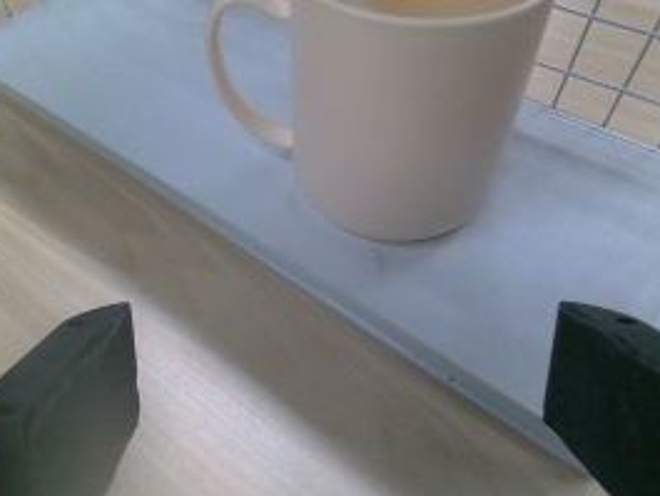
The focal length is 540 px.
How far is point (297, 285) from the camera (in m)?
0.226
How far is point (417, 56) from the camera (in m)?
0.153
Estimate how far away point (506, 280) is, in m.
0.205
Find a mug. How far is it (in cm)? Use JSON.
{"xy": [412, 68], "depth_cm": 15.7}
